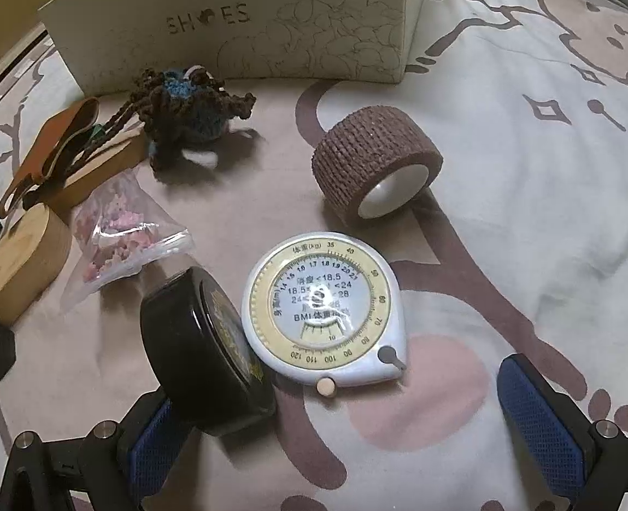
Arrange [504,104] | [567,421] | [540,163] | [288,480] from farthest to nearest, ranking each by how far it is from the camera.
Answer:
[504,104]
[540,163]
[288,480]
[567,421]

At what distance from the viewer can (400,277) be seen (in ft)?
0.39

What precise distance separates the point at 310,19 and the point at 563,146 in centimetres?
15.9

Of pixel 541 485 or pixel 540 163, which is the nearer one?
pixel 541 485

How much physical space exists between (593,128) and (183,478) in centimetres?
27.4

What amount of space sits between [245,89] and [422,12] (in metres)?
0.19

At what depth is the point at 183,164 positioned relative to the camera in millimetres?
162

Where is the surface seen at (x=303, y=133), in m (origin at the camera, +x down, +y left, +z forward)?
(-0.061, 0.007, 0.162)

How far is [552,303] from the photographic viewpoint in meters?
0.10

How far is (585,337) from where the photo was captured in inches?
3.75

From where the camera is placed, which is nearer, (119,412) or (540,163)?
(119,412)

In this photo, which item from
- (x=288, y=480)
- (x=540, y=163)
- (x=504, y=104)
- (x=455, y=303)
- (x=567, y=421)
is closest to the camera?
(x=567, y=421)

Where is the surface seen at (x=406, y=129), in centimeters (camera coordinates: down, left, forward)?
(-4.2, -3.0, 10.3)

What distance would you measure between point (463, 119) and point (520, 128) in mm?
34

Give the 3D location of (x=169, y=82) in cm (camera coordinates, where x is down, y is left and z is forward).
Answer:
(-8.9, 7.8, 14.8)

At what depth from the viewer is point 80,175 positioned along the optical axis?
6.26 inches

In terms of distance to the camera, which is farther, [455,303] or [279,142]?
[279,142]

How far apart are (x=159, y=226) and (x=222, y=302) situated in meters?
0.05

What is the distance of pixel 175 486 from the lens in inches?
3.46

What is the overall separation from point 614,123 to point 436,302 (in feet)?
0.64

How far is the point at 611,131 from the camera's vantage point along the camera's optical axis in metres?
0.14

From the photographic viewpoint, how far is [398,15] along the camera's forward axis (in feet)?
0.46

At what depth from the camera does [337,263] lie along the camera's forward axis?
11.0 cm
